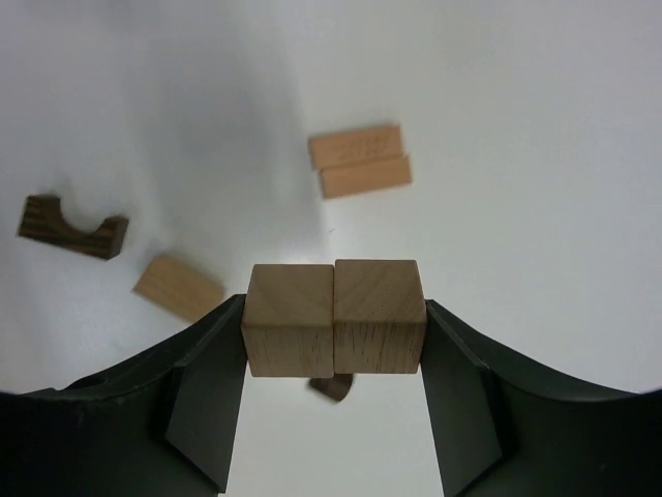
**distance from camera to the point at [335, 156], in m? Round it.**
Approx. 0.32 m.

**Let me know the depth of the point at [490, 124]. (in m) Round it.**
Approx. 0.36 m.

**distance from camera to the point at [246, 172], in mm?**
Approx. 325 mm.

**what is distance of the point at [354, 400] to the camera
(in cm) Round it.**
Approx. 37 cm.

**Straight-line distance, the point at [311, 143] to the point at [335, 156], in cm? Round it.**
Approx. 2 cm.

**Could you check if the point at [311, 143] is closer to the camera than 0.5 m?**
Yep.

